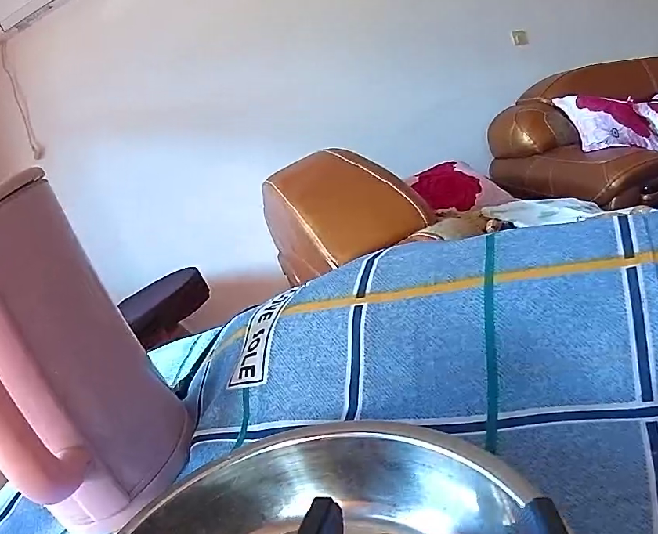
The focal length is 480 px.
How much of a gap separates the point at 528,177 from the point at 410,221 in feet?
4.234

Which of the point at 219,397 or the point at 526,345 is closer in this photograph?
the point at 526,345

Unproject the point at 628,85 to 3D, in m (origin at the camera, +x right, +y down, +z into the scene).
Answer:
(1.604, -1.161, 2.254)

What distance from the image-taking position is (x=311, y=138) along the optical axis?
2330mm

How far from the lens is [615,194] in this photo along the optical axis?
1632 mm

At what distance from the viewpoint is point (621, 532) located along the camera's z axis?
13.4 centimetres

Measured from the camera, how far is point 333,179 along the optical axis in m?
1.293

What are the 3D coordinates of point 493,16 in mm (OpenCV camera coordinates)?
(813, -1466, 2351)

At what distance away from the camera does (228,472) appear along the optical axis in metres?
0.219

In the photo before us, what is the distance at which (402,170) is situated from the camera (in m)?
2.441

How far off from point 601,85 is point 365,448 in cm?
275.9

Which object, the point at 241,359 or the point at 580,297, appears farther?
the point at 241,359

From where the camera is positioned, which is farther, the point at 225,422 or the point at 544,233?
the point at 225,422

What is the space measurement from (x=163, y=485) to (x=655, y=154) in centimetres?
214.0

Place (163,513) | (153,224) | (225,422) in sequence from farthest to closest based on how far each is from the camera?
(153,224) → (225,422) → (163,513)

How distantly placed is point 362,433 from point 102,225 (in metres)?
2.331

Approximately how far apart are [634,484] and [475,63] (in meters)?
2.632

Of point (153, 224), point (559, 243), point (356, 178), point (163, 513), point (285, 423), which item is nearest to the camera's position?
point (163, 513)

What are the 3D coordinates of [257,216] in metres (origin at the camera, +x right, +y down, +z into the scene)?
(-0.355, -0.256, 2.356)

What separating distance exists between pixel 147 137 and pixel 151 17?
624 millimetres

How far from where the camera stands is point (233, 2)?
2112 mm

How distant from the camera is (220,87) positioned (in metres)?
2.195

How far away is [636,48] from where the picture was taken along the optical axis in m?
2.501
